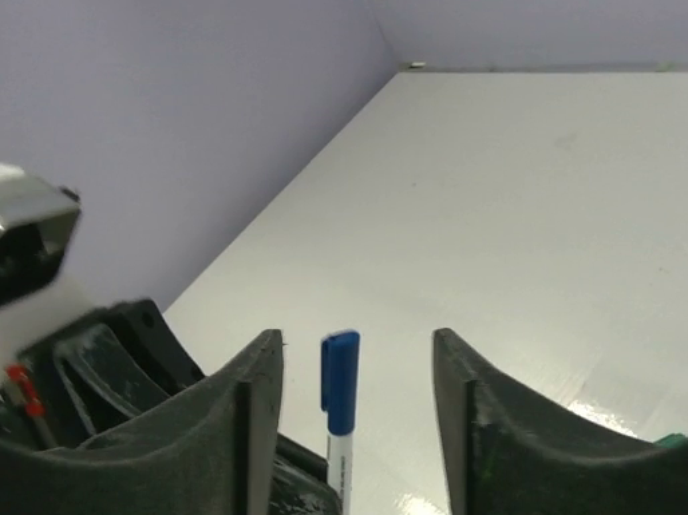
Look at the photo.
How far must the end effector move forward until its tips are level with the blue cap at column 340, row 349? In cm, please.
1.7 cm
